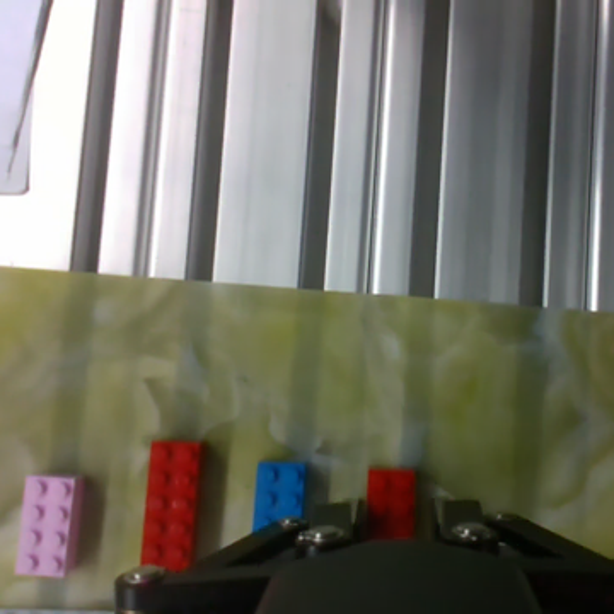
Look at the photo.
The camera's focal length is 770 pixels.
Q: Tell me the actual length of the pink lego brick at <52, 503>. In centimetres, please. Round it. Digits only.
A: 3
